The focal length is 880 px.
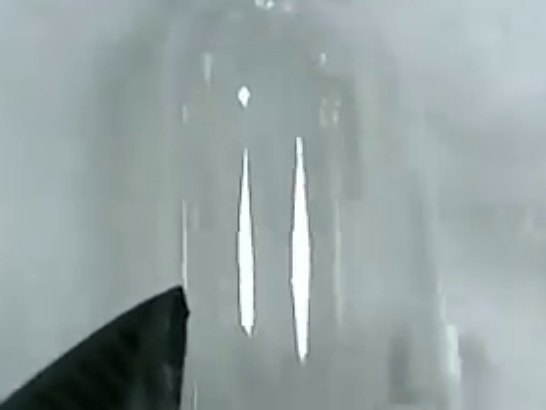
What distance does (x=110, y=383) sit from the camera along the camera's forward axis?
11.5 cm

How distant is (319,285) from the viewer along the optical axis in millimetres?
187

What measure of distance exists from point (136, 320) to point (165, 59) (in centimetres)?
8.7

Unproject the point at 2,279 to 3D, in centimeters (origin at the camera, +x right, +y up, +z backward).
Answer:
(-6.2, -1.7, -20.2)

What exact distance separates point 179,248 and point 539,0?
9.2 centimetres

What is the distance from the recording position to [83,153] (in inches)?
7.95

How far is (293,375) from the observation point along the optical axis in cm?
18.7

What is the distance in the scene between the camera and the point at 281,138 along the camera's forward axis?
0.630 ft

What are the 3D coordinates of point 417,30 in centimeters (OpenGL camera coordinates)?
(3.1, 3.7, -18.9)

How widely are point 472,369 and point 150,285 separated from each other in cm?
7.1

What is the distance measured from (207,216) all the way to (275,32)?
4.3 centimetres

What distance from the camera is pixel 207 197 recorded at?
0.194m

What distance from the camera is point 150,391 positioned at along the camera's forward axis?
120mm

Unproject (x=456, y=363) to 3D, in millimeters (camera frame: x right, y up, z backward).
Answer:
(37, -32, -178)

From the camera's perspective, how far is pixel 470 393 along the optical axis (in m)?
0.176

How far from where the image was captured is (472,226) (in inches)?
7.13
